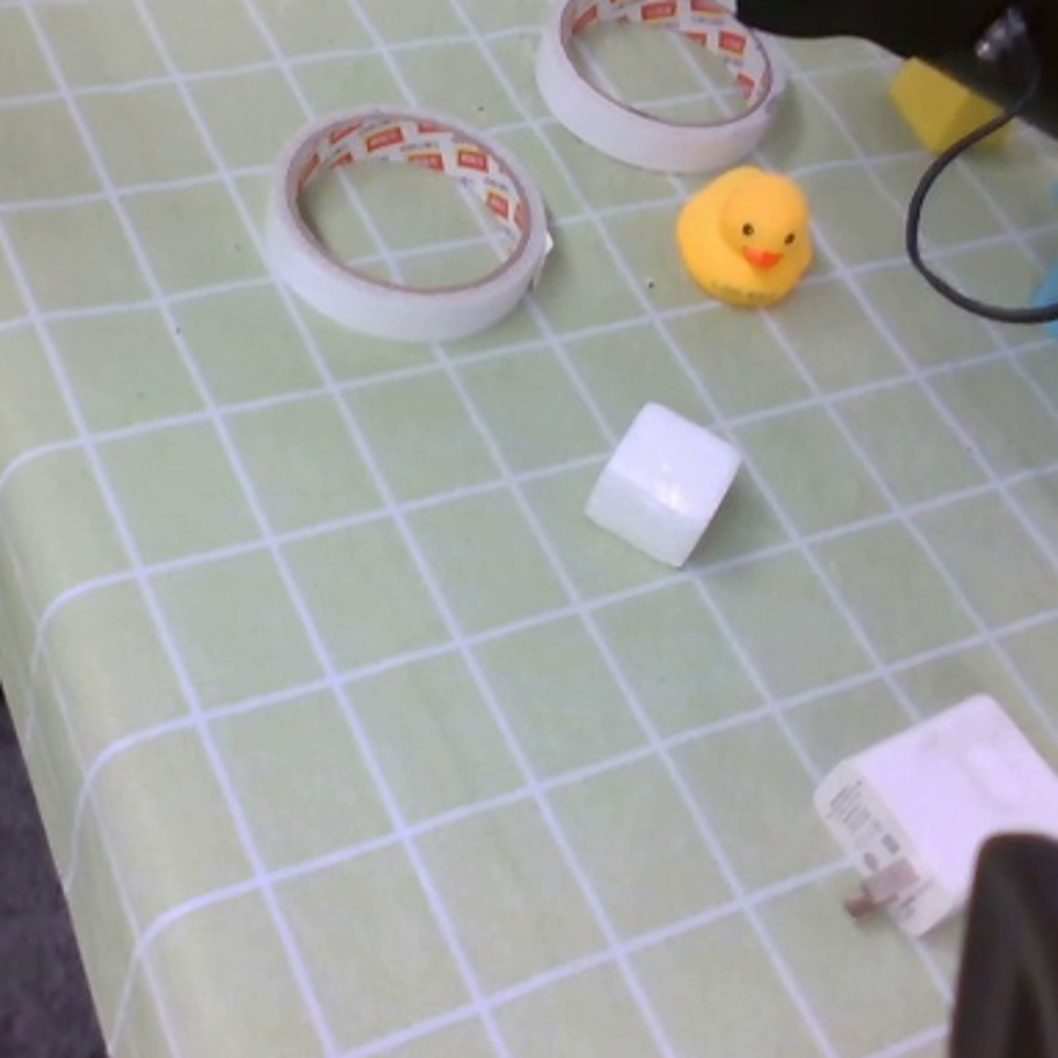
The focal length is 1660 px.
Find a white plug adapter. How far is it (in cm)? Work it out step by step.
Location: (940, 813)
Edge pixels: (854, 867), (1036, 752)
Size in the image = √((1036 - 854)² + (867 - 752)²) = 215 px
True size ≈ 6.1 cm
Depth = focal length · true size / size in the image = 1660 · 6.1 / 215 = 47.1 cm
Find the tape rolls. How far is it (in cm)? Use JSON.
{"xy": [404, 222], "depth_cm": 57.9}
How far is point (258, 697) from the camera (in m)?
0.461
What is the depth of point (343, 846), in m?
0.438
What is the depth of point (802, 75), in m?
0.661
